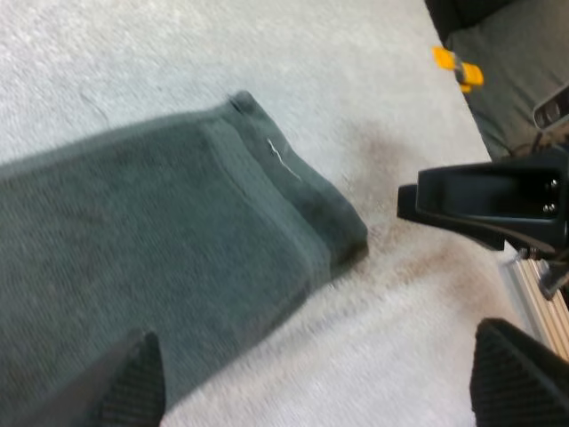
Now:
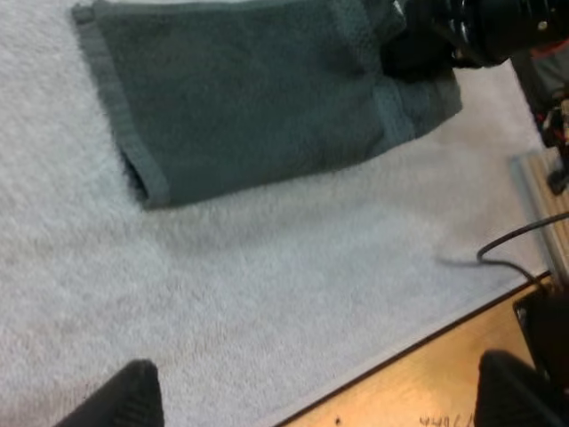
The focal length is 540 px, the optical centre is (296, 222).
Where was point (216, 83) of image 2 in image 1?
[226, 237]
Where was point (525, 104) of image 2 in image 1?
hidden
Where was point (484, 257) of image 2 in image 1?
hidden
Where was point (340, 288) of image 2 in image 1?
out of view
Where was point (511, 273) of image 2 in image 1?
hidden
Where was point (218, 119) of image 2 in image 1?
[230, 282]
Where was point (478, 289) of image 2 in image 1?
out of view
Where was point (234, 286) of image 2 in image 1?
out of view
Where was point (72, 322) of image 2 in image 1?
out of view
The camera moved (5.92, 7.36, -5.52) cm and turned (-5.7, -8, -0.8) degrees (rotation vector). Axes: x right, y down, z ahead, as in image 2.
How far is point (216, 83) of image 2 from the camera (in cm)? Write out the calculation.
Match in image 1: (226, 237)
Lens distortion: small
Corrected for the turn = (226, 237) rotated by (5.7, 8, 0.8) degrees = (302, 183)
Parallax in y = 183 − 83 = 100 px
Pixels from centre = 183 − 222 = -39 px
Depth = (focal length × move down − pixels from centre × move ahead) ÷ parallax = (540 × 7.36 − (-39) × (-5.52)) ÷ 100 = (3974.4 − 215.28) ÷ 100 = 3759.12 ÷ 100 = 37.6 cm
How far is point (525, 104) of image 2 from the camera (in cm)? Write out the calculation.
Match in image 1: hidden, so can't triangulate
Depth ≈ 61.8 cm
